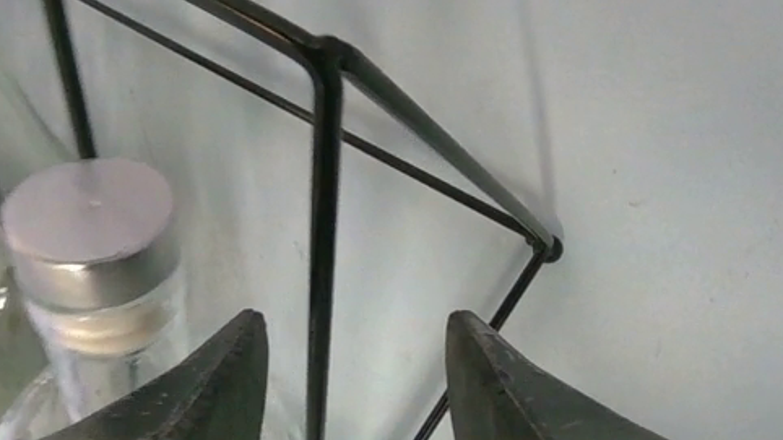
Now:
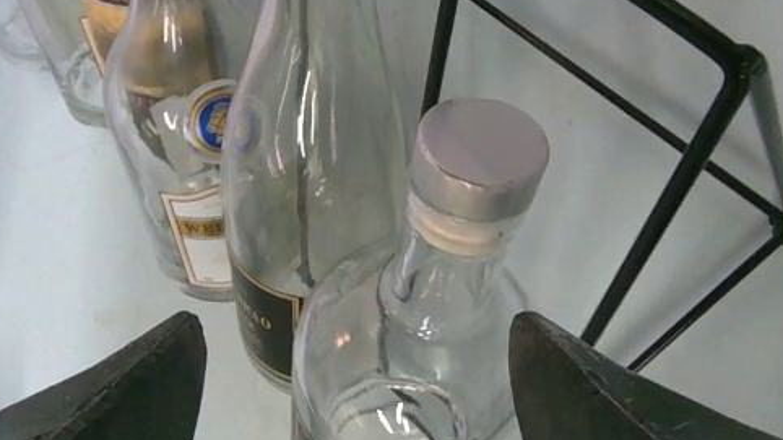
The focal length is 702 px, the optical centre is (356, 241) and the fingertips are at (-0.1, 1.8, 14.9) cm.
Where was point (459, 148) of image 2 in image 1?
[54, 225]
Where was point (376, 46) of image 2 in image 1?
[29, 118]
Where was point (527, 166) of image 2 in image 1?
[142, 230]
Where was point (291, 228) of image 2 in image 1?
out of view
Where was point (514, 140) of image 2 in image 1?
[123, 200]
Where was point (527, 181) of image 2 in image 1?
[153, 242]
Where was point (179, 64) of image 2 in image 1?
out of view
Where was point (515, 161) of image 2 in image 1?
[127, 225]
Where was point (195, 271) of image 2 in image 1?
out of view
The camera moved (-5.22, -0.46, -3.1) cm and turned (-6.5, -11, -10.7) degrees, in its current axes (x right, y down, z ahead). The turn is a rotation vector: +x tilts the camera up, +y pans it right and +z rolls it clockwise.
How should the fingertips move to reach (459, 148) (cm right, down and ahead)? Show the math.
In image 1: (54, 225)
Lens distortion: small
Corrected for the turn = (54, 225) rotated by (6.5, 11, 10.7) degrees = (215, 107)
Disparity in x = 215 - 459 = -244 px
Pixels from centre = 215 - 356 = -141 px
Depth = (focal length * move right - pixels from centre * move ahead) / disparity = (702 * (-5.22) - (-141) * (-3.1)) / (-244) = (-3664.44 - 437.1) / (-244) = -4101.54 / (-244) = 16.8 cm
Right of the camera = (x - centre x) * depth / focal length = (459 - 356) * 16.8 / 702 = 2.5 cm
Down from the camera = (y - centre y) * depth / focal length = (148 - 241) * 16.8 / 702 = -2.2 cm
From the fingertips = (right, down, depth) - fingertips = (2.5, -2.2, 16.8) - (-0.1, 1.8, 14.9) = (2.6, -4.0, 1.9) cm
Between the fingers? no
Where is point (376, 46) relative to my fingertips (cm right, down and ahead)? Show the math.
In image 1: (29, 118)
Lens distortion: small
Corrected for the turn = (29, 118) rotated by (6.5, 11, 10.7) degrees = (208, 0)
Disparity in x = 208 - 376 = -168 px
Pixels from centre = 208 - 356 = -148 px
Depth = (focal length * move right - pixels from centre * move ahead) / disparity = (702 * (-5.22) - (-148) * (-3.1)) / (-168) = (-3664.44 - 458.8) / (-168) = -4123.24 / (-168) = 24.5 cm
Right of the camera = (x - centre x) * depth / focal length = (376 - 356) * 24.5 / 702 = 0.7 cm
Down from the camera = (y - centre y) * depth / focal length = (46 - 241) * 24.5 / 702 = -6.8 cm
From the fingertips = (right, down, depth) - fingertips = (0.7, -6.8, 24.5) - (-0.1, 1.8, 14.9) = (0.8, -8.6, 9.6) cm
Between the fingers? no
